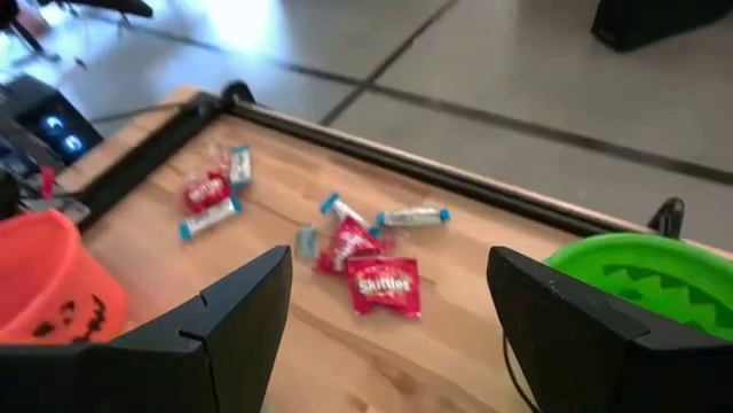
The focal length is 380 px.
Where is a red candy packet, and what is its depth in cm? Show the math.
Location: (383, 275)
Edge pixels: (349, 287), (418, 287)
Apparent size = 418 - 349 = 69 px
Physical size ≈ 7.7 cm
Distance = focal length * physical size / apparent size = 380 * 7.7 / 69 = 42.4 cm
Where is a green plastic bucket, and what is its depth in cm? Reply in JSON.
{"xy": [647, 269], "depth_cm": 28.3}
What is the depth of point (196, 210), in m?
0.55
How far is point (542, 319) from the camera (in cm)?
8.0
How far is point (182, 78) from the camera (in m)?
2.66
